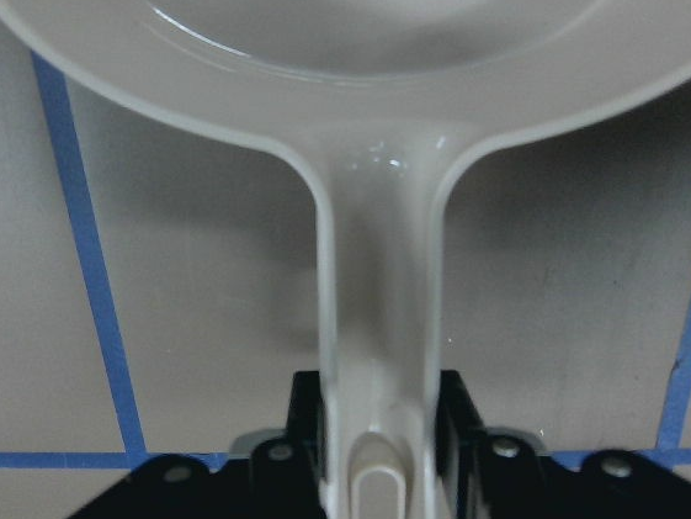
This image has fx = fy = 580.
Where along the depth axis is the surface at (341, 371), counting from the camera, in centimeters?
16.4 centimeters.
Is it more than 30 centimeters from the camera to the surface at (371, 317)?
No.
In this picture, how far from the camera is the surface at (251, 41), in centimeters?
Depth: 18.7 centimeters.
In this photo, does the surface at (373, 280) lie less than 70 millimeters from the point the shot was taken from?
No.
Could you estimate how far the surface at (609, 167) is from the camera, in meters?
0.204 meters, roughly.
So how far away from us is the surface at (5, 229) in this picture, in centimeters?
21.8 centimeters or so.
